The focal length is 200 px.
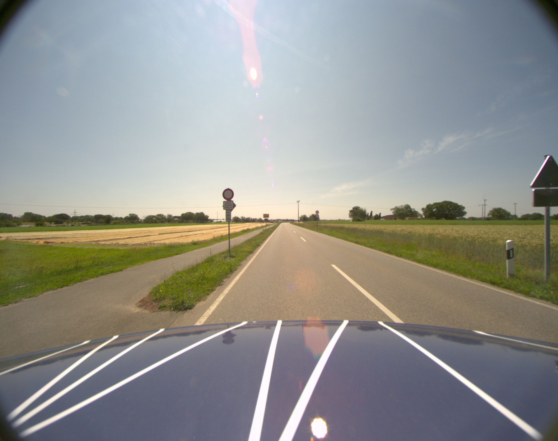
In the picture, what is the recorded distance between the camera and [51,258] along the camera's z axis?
56.7 ft

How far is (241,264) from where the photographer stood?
308 inches

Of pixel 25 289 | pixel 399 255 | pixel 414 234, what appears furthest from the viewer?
pixel 414 234

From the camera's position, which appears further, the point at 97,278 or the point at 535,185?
the point at 97,278

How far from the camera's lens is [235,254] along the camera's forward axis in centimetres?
923

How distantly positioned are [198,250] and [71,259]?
11416 millimetres

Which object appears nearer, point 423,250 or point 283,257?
point 283,257

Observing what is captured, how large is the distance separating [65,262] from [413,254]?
956 inches

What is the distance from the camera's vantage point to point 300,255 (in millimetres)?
9542

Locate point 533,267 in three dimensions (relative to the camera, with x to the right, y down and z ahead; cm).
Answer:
(850, 148, 656)

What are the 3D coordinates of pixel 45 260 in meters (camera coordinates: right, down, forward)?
(-20.46, 3.28, 17.09)

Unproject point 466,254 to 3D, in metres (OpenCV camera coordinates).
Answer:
(7.47, 1.29, 7.87)

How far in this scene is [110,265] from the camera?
30.0 ft

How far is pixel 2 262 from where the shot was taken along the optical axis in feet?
57.5

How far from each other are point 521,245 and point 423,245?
3.50 metres

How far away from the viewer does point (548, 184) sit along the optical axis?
4520 millimetres

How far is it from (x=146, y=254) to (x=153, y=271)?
496 centimetres

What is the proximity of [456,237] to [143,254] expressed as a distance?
16.8 m

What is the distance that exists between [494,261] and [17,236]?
261ft

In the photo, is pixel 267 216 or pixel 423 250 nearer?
pixel 423 250

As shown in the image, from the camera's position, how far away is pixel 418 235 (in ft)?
37.4

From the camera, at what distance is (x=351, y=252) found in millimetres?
10381

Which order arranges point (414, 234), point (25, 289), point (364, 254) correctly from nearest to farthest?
1. point (25, 289)
2. point (364, 254)
3. point (414, 234)
